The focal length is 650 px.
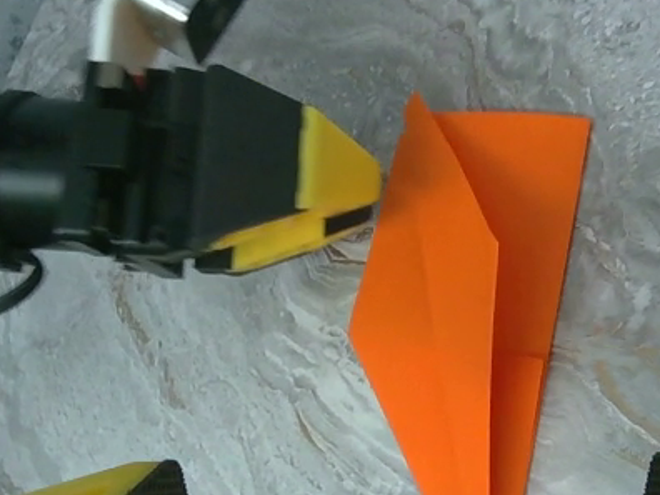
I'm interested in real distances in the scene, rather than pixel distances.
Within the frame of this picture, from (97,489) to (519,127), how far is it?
221 millimetres

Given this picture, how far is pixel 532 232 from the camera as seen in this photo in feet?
0.80

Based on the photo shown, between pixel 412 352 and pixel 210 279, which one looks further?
pixel 210 279

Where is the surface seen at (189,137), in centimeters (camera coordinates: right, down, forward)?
(-4.5, -3.6, 21.9)

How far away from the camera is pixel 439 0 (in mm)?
323

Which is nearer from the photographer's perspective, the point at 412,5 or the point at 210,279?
the point at 412,5

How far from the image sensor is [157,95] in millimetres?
229

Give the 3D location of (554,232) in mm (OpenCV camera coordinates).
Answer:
(84, -6, 237)

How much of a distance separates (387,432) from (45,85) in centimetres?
47.7

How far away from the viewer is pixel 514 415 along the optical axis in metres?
0.22

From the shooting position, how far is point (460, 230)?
0.24 meters

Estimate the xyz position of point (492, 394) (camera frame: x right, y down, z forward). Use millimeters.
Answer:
(59, 53, 231)

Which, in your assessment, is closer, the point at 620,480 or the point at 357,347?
the point at 620,480

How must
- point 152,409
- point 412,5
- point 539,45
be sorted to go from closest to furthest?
1. point 539,45
2. point 412,5
3. point 152,409

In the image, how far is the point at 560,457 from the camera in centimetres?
21.3

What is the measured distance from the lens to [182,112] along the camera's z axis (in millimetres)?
219

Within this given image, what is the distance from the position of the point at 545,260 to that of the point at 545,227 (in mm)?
13

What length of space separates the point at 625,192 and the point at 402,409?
11.9 centimetres

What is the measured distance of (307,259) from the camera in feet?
1.05

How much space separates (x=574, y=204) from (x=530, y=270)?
0.03 metres

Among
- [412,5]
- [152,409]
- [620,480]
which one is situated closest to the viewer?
[620,480]

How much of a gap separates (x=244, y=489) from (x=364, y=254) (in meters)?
0.12

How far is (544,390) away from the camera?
224mm
